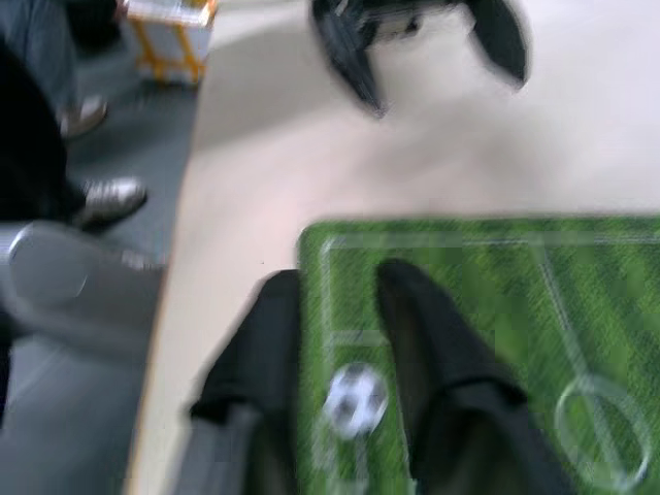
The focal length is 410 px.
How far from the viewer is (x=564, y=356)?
6.64 inches

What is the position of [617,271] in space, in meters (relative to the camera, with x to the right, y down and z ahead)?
(0.137, 0.012, 0.188)

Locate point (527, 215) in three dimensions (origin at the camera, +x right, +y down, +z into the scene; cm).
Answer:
(10.4, -1.6, 20.7)

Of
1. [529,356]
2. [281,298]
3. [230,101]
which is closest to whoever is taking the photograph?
[281,298]

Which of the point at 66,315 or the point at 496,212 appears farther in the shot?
the point at 66,315

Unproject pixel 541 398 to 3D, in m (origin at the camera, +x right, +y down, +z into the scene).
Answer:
(0.087, 0.060, 0.161)

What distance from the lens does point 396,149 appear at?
0.759 feet

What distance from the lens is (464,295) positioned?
18.4 centimetres

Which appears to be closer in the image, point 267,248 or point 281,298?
point 281,298

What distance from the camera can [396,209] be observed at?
0.209 m

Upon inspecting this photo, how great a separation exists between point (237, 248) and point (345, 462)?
0.345ft

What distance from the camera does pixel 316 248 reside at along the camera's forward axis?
19.4 cm

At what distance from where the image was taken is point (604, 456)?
5.87 inches

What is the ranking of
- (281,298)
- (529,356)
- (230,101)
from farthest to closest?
(230,101)
(529,356)
(281,298)

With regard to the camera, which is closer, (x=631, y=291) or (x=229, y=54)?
(x=631, y=291)

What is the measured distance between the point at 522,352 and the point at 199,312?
0.457 ft

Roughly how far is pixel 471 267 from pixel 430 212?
0.036 m

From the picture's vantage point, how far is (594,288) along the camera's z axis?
0.184m

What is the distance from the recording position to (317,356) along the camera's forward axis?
166mm

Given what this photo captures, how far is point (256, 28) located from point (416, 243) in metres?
0.218

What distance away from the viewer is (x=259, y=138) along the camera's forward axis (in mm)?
237

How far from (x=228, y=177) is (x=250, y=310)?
0.159 metres
